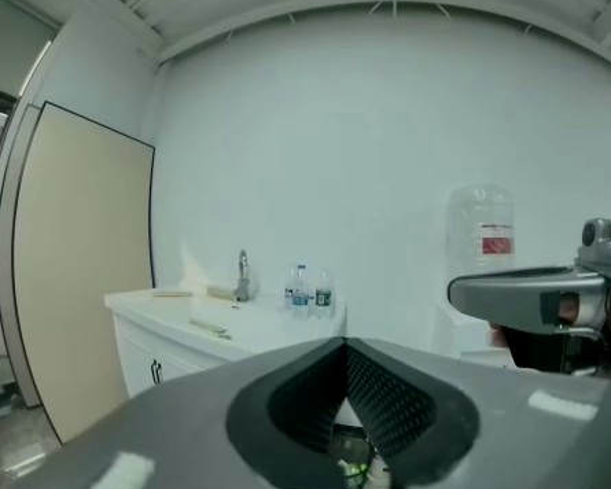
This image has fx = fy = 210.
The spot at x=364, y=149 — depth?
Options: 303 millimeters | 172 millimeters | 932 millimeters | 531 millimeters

932 millimeters

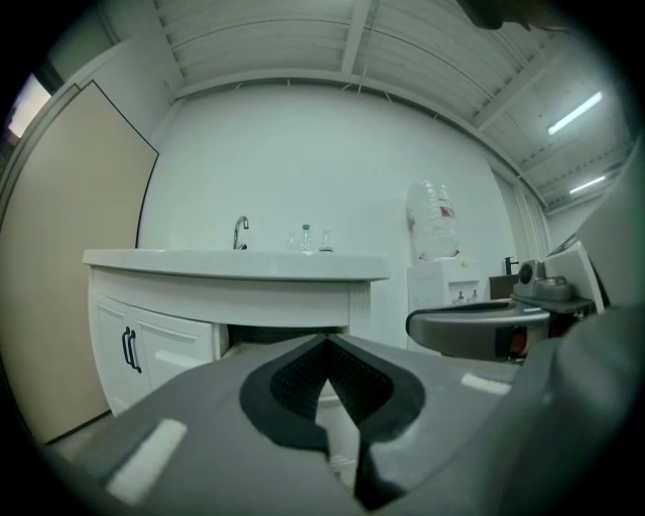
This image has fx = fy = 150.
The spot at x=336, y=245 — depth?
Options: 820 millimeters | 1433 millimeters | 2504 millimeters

820 millimeters

